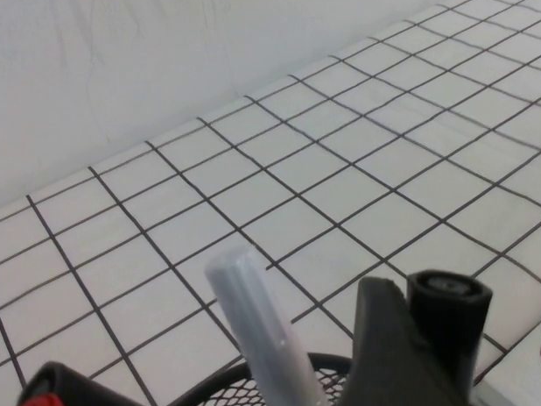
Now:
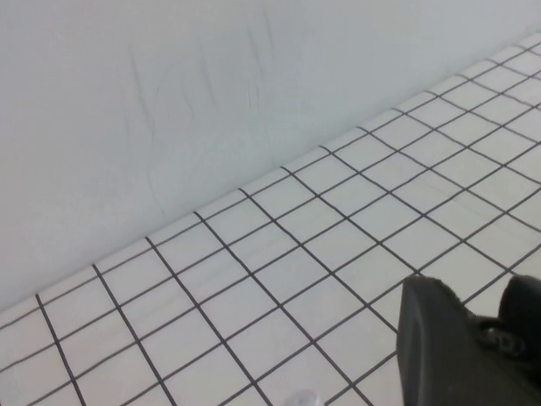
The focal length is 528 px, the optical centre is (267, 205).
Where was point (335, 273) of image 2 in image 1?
[302, 194]
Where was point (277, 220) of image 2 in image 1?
[238, 146]
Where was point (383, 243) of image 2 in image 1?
[356, 164]
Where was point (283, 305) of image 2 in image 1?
[241, 228]
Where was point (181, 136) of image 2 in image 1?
[127, 47]
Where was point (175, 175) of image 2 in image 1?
[121, 95]
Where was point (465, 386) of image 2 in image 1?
on the gripper
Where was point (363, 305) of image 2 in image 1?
[333, 225]
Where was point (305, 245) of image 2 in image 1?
[268, 168]
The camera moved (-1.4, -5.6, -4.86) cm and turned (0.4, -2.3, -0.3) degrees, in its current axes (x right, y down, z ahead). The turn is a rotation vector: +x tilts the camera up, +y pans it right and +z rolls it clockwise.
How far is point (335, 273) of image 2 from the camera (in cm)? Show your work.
In image 1: (302, 194)
Lens distortion: small
Corrected for the turn = (302, 194) rotated by (-0.4, 2.3, 0.3) degrees = (323, 198)
Parallax in y = 198 - 273 = -75 px
Pixels from centre = 198 - 205 = -7 px
Depth = (focal length · move down - pixels from centre · move ahead) / parallax = (528 · (-5.6) - (-7) · (-4.86)) / (-75) = (-2956.8 - 34.02) / (-75) = -2990.82 / (-75) = 39.9 cm
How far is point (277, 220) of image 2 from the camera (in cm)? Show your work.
In image 1: (238, 146)
Lens distortion: small
Corrected for the turn = (238, 146) rotated by (-0.4, 2.3, 0.3) degrees = (260, 150)
Parallax in y = 150 - 220 = -70 px
Pixels from centre = 150 - 205 = -55 px
Depth = (focal length · move down - pixels from centre · move ahead) / parallax = (528 · (-5.6) - (-55) · (-4.86)) / (-70) = (-2956.8 - 267.3) / (-70) = -3224.1 / (-70) = 46.1 cm
